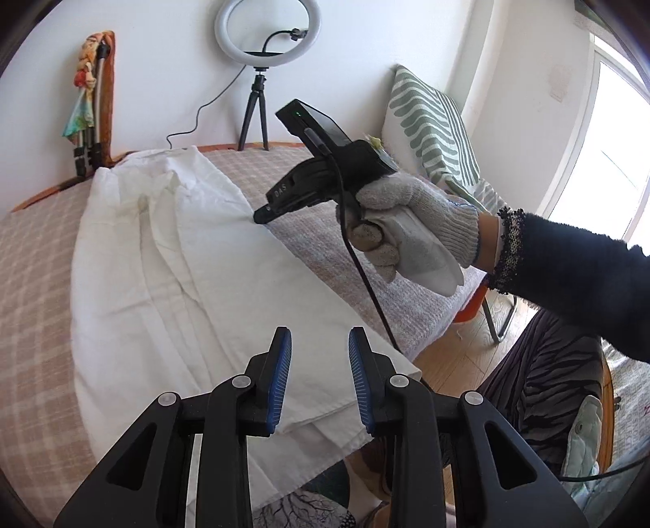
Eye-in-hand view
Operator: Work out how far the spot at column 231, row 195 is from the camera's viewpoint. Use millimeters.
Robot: roughly 338 mm
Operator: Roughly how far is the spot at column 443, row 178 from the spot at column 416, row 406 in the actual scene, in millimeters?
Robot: roughly 868 mm
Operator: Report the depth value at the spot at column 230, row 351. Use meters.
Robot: roughly 0.174 m
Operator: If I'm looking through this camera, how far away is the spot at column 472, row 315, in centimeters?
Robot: roughly 79.9 cm
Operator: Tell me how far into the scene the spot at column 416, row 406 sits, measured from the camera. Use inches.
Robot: roughly 2.5 in
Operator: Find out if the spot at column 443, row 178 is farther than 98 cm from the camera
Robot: no
